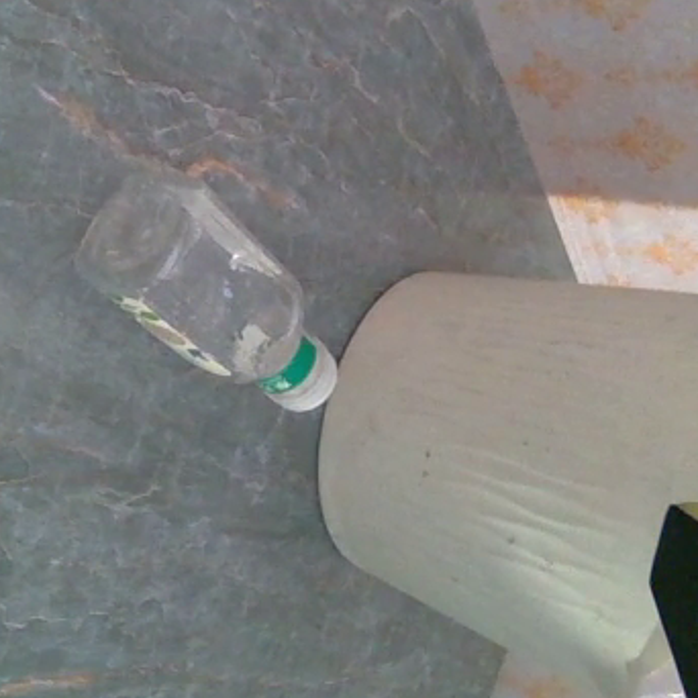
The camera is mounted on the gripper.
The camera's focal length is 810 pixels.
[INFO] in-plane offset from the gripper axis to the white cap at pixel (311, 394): right by 28 millimetres; down by 186 millimetres
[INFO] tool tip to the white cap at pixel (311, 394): 342 millimetres
